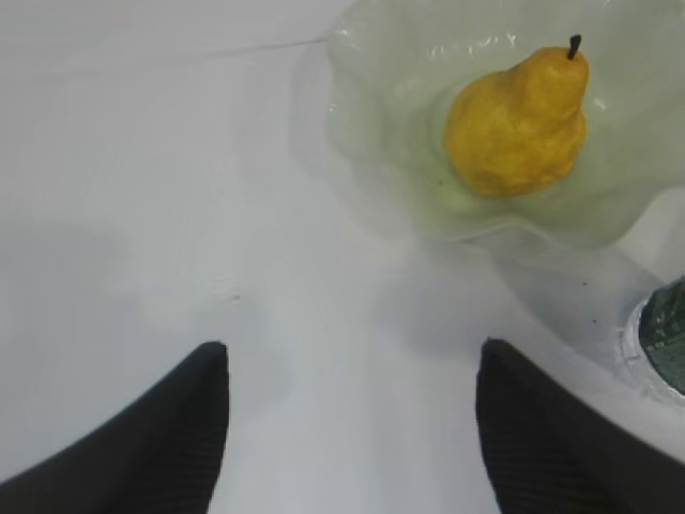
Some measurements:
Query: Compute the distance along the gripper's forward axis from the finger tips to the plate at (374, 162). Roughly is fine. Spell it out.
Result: One hundred eighty-three millimetres.
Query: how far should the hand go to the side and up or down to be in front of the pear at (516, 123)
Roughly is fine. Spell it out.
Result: Eighty-four millimetres to the right / thirty-one millimetres up.
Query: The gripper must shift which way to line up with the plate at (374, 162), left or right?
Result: Right.
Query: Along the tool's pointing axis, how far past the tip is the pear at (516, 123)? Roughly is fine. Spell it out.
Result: One hundred seventy-two millimetres.
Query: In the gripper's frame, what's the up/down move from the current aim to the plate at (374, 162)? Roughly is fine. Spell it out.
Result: Nine millimetres up.
